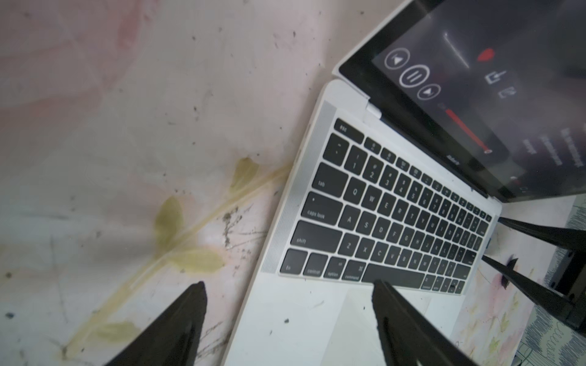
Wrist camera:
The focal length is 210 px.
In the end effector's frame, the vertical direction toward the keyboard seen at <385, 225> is down.
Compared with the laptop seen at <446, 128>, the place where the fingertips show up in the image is lower.
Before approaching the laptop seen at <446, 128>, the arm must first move 0.117 meters right and 0.050 meters up.
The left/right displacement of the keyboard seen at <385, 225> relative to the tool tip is 0.079 meters right.
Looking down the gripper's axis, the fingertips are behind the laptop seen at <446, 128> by 0.090 meters.
